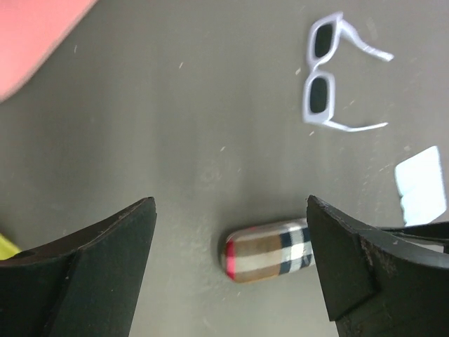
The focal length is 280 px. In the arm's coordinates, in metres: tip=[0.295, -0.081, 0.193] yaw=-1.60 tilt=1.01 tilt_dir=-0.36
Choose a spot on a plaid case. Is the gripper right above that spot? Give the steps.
Plaid case: at (273, 249)
Spot straight below the gripper: (160, 195)
Offset right in the image ~ 0.128 m
Offset up in the image ~ -0.066 m
Image right, in the arm's axes = (cos(yaw), sin(yaw)) = (cos(-1.60), sin(-1.60)) = (-0.029, -1.000)
Image up, in the arm's axes = (-sin(yaw), cos(yaw)) = (1.000, -0.029)
Move = offset right * image right + offset up * image up = 0.128 * (-0.029, -1.000) + (-0.066) * (1.000, -0.029) = (-0.070, -0.126) m
Target = tip + move = (0.295, -0.081) + (-0.070, -0.126) = (0.225, -0.207) m
Distance to move = sqrt((-0.070)**2 + (-0.126)**2) = 0.144 m
Lined up (within 0.02 m)? 0.144 >= 0.02, so no
